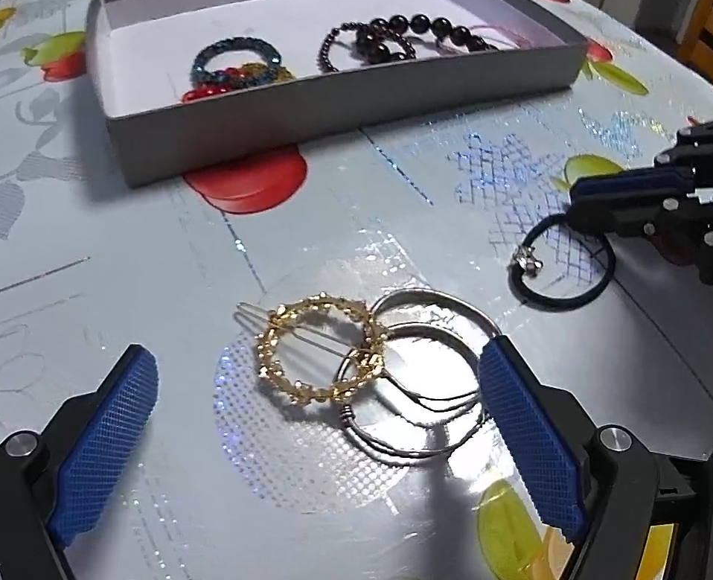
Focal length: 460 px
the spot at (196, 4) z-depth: 275mm.
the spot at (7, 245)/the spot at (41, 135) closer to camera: The spot at (7, 245).
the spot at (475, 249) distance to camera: 178mm.
